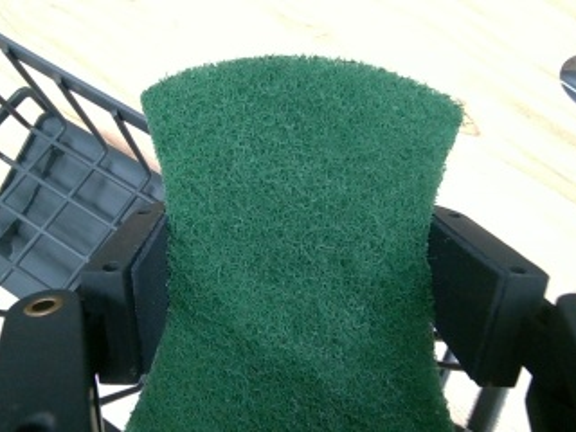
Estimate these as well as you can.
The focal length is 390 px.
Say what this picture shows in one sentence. A black gripper holds a green scouring pad above a pale wooden surface, with a dark wire basket to the left.
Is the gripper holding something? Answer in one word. Yes
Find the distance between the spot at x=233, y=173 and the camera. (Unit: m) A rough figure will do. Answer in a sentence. Looking through the camera, the spot at x=233, y=173 is about 0.08 m away.
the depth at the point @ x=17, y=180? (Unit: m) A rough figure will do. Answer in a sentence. The distance from the camera to the point @ x=17, y=180 comes out to 0.18 m.
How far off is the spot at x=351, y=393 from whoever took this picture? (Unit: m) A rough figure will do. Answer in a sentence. The camera sees the spot at x=351, y=393 at a depth of 0.08 m.
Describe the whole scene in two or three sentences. A rough green scouring pad fills the middle of the view, held between the two black jaws of a gripper. Behind it on the left is a dark wire basket or rack, and the surface below is light-coloured wood. Part of a dark, rounded object shows at the upper right edge.
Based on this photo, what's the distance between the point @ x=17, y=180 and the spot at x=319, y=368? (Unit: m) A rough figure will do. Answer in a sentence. From the point @ x=17, y=180 to the spot at x=319, y=368 it is 0.18 m.
